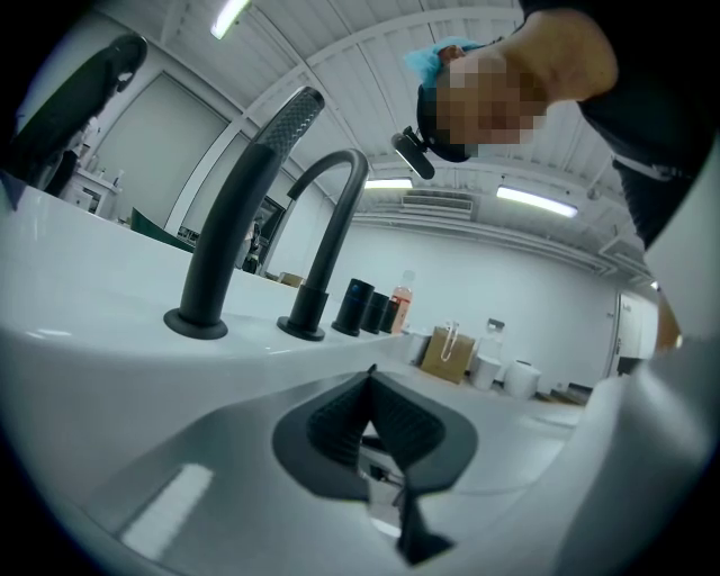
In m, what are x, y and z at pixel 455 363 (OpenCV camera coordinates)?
(1.141, 0.940, 1.834)

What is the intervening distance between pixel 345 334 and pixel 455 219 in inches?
122.16

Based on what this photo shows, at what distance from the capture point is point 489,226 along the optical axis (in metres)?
2.292

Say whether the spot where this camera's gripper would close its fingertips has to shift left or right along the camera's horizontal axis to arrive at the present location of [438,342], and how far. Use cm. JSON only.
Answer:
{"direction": "right", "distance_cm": 95.1}

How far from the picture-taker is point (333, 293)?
3.753 meters

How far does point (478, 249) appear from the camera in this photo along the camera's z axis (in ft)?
8.847

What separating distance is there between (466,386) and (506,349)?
1.108 m

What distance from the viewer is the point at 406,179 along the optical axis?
7.058 ft

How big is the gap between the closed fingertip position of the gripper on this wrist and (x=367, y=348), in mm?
149

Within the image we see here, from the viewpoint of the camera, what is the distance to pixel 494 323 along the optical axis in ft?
7.582

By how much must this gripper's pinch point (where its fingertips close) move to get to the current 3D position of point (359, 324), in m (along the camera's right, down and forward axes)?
(-0.012, 0.003, 0.143)

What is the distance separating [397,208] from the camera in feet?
10.335

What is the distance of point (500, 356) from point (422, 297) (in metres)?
1.645

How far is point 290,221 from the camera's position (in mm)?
3001

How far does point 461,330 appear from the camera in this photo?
254.2 centimetres

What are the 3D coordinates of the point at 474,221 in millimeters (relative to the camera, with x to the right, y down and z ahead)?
(2119, -1267, 2754)

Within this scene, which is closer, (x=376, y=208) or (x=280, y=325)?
(x=280, y=325)

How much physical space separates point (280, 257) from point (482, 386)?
3.832m

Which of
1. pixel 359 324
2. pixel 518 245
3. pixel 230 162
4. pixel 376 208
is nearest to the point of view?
pixel 359 324

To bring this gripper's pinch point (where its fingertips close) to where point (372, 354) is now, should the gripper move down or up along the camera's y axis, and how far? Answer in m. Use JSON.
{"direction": "down", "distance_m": 0.064}

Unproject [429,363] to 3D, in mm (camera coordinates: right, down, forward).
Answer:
(849, 969, 1965)

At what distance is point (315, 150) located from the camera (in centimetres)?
238.1

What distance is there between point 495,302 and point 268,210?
430.6 centimetres

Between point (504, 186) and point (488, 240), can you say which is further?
point (488, 240)

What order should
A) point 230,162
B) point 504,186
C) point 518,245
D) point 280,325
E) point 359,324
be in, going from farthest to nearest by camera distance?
1. point 518,245
2. point 230,162
3. point 504,186
4. point 359,324
5. point 280,325

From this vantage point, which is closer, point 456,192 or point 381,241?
point 456,192

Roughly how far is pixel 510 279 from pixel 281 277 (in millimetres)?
3780
